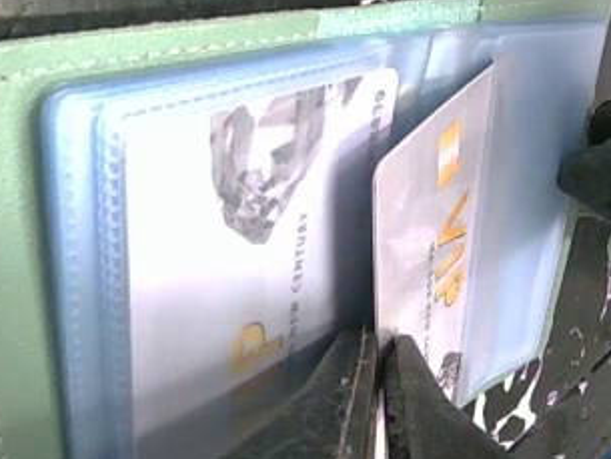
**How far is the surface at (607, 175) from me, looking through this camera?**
Approximately 0.172m.

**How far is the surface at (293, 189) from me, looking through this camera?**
Approximately 0.119m.

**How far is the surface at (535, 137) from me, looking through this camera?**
Approximately 0.171m.

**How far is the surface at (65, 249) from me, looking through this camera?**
Approximately 0.096m.

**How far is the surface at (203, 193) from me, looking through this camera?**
Approximately 0.106m.

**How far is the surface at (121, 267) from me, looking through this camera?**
Approximately 0.101m.

